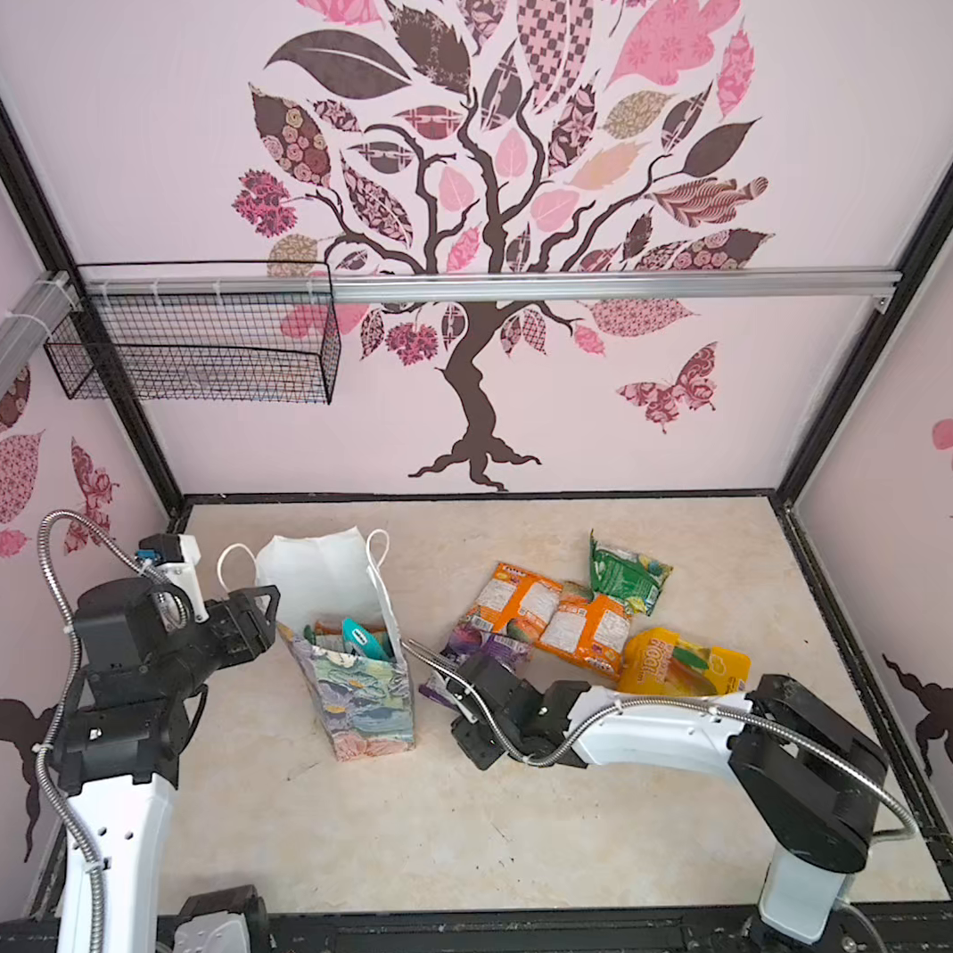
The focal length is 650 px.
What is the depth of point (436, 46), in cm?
73.4
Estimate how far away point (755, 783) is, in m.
0.472
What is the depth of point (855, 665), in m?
1.054
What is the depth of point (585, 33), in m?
0.729
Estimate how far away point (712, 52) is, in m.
0.746
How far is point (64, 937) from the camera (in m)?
0.407
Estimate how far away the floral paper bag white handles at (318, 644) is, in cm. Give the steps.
Edges: (298, 531), (339, 757)
True size ~ 31.5 cm
Size in pixels = sqrt((339 - 298)**2 + (757 - 531)**2) = 230 px
Distance from the camera = focal length * true size / size in pixels = 650 * 31.5 / 230 = 89.0 cm
